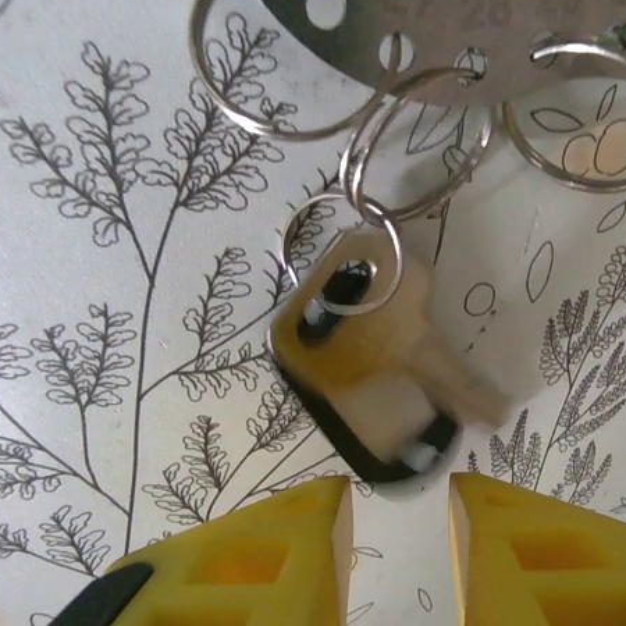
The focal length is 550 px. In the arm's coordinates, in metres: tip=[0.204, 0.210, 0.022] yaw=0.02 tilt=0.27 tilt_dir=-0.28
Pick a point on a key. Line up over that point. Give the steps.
Key: at (363, 376)
Spot straight below the gripper: (388, 460)
Error right in the image: about -0.004 m
Error up in the image: about 0.020 m
Image right, in the arm's axes = (cos(yaw), sin(yaw)) = (cos(0.02), sin(0.02)) = (1.000, 0.020)
Image up, in the arm's axes = (-sin(yaw), cos(yaw)) = (-0.020, 1.000)
Move = error right * image right + error up * image up = -0.004 * (1.000, 0.020) + 0.020 * (-0.020, 1.000) = (-0.004, 0.020) m
New position = tip + move = (0.204, 0.210) + (-0.004, 0.020) = (0.200, 0.230) m
Distance to move = sqrt((-0.004)^2 + 0.020^2) = 0.02040 m
Already lined up (within 0.02 m)? 0.02040 >= 0.02, so no
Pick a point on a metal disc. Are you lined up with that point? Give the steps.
Metal disc: at (502, 0)
Spot straight below the gripper: (388, 460)
Error right in the image: about 0.018 m
Error up in the image: about 0.076 m
Image right, in the arm's axes = (cos(yaw), sin(yaw)) = (cos(0.02), sin(0.02)) = (1.000, 0.020)
Image up, in the arm's axes = (-sin(yaw), cos(yaw)) = (-0.020, 1.000)
Move = error right * image right + error up * image up = 0.018 * (1.000, 0.020) + 0.076 * (-0.020, 1.000) = (0.016, 0.076) m
New position = tip + move = (0.204, 0.210) + (0.016, 0.076) = (0.220, 0.286) m
Distance to move = sqrt(0.016^2 + 0.076^2) = 0.078 m
Lined up (within 0.02 m)? 0.078 >= 0.02, so no
